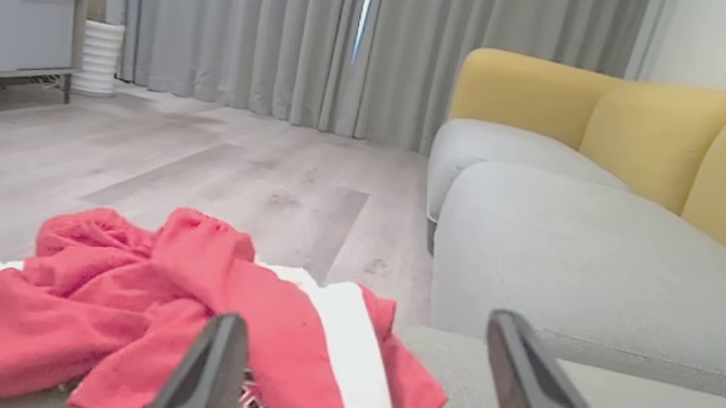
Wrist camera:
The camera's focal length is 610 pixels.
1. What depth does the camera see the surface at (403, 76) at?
About 3.68 m
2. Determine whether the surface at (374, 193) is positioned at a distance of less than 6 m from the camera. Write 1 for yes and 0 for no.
1
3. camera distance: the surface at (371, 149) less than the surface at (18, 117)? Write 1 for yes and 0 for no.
0
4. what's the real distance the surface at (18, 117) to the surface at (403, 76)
About 2.07 m
